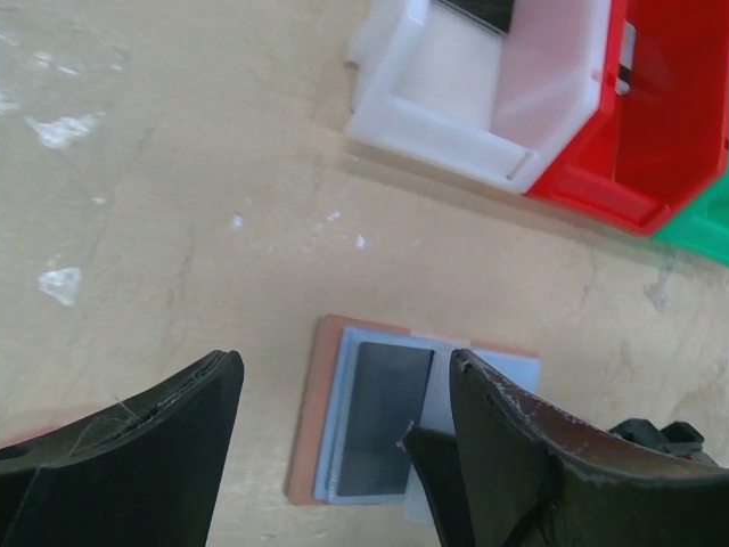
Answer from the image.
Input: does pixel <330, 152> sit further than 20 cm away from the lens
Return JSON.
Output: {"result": true}
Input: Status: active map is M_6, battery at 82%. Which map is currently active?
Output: The active map is M_6.
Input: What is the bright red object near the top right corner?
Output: It is an open plastic bin.
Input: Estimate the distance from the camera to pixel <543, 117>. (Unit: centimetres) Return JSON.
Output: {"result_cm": 28.0}
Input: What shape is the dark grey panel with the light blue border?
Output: The dark grey panel is rectangular.
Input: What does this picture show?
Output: Two dark gripper fingers reach over a worn tan surface holding a small stack of flat rectangular pieces, with white, red and green plastic bins at the top right.
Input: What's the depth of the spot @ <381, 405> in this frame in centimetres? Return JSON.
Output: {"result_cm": 27.8}
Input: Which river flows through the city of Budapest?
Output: The Danube
